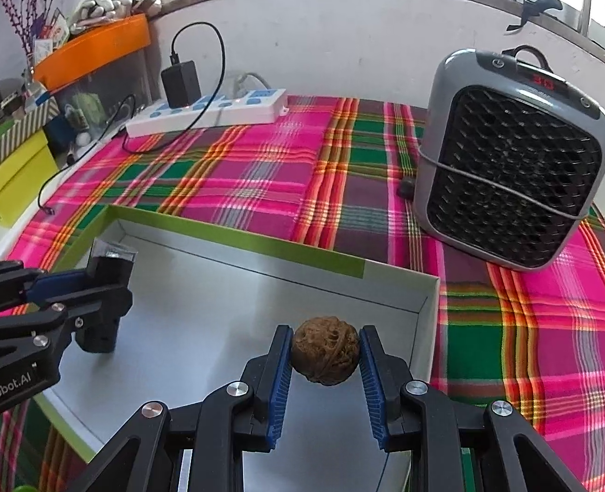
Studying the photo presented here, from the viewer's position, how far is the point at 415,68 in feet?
1.181

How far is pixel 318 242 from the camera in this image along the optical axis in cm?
19.3

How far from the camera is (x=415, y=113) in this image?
0.352 m

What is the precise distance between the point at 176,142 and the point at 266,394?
354 millimetres

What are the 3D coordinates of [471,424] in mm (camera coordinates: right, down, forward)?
(45, 48, 56)

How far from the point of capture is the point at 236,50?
423 mm

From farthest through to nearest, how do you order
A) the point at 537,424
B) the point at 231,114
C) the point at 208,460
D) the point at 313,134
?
the point at 231,114 > the point at 313,134 > the point at 537,424 > the point at 208,460

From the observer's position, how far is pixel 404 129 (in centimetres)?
31.4

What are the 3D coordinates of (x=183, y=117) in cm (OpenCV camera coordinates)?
(-16.7, -17.8, 34.5)

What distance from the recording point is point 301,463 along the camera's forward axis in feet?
0.337

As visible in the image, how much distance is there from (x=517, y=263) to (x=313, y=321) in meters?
0.143

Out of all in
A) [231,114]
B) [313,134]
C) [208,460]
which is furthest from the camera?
[231,114]

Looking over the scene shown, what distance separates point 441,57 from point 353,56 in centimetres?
13.9

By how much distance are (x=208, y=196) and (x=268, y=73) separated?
1.092ft

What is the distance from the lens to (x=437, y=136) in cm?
13.9

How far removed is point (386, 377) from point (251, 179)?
0.214 metres

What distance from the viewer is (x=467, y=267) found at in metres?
0.169

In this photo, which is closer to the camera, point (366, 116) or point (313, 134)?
point (313, 134)

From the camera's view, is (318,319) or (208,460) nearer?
(208,460)

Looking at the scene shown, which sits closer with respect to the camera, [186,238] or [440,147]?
[440,147]

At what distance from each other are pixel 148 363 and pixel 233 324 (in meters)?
0.058

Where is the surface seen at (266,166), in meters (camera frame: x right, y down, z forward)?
(-0.034, -0.076, 0.264)

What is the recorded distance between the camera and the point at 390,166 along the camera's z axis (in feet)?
0.835
